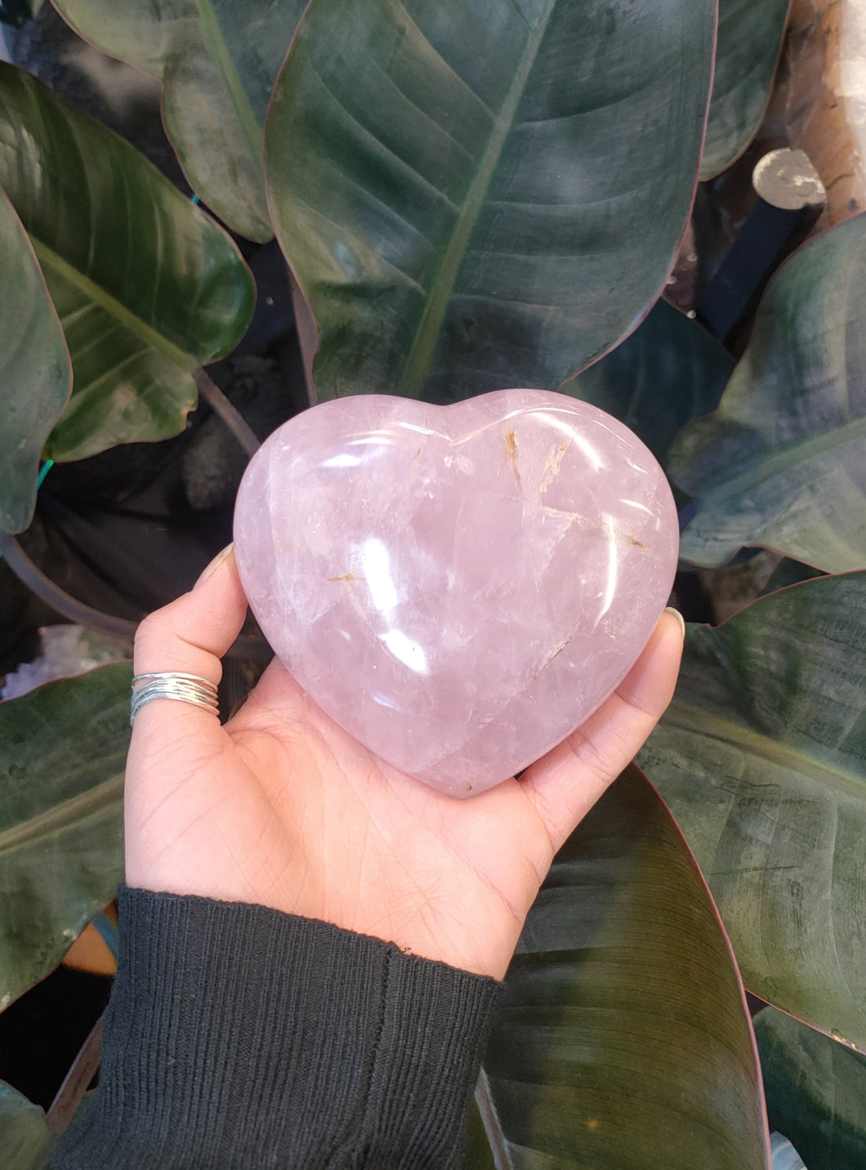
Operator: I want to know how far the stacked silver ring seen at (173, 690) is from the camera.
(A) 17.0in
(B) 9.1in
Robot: (B) 9.1in
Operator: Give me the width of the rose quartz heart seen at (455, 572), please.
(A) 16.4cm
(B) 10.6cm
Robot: (B) 10.6cm
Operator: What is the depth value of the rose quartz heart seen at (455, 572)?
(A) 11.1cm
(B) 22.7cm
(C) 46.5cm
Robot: (B) 22.7cm
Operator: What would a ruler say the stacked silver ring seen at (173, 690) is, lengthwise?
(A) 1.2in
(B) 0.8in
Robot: (B) 0.8in
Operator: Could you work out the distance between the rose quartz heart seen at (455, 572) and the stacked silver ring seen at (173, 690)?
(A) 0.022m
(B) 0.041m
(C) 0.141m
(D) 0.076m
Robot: (D) 0.076m
